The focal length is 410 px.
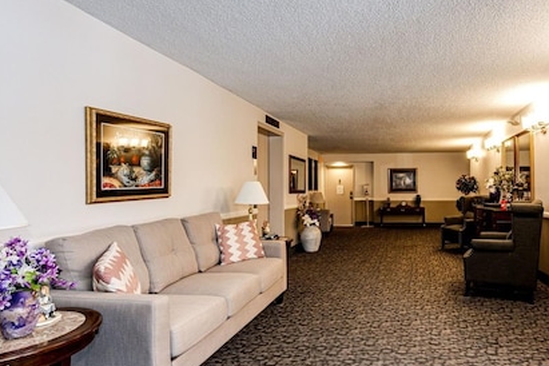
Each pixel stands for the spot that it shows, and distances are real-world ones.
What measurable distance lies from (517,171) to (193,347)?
584 centimetres

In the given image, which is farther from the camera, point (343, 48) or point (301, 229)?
point (301, 229)

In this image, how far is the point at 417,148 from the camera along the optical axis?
11422mm

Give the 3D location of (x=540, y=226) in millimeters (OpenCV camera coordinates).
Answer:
(2817, 459, 3958)

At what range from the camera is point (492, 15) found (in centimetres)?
275

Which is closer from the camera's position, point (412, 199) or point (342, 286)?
point (342, 286)

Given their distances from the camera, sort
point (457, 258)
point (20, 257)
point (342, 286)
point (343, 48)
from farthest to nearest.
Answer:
point (457, 258) → point (342, 286) → point (343, 48) → point (20, 257)

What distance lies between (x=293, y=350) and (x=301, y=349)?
6 centimetres

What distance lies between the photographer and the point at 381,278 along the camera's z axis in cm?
540

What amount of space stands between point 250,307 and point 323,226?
673 centimetres

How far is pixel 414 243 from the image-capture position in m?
8.69

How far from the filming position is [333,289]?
16.1 feet

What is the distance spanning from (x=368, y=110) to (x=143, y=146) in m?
3.62

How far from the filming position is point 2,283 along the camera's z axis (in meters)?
1.87

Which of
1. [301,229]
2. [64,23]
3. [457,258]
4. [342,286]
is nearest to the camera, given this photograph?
[64,23]

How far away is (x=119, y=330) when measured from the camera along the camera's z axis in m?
2.24

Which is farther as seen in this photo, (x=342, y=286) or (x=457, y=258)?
(x=457, y=258)

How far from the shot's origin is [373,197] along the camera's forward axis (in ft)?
42.2

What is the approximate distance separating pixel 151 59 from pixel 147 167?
0.97 meters

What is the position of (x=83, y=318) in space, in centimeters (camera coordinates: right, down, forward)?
(-93, 68, 216)

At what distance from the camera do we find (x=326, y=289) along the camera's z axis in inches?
194

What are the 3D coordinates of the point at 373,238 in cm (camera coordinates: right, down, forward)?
(249, 138, 983)

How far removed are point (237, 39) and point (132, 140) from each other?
119 centimetres
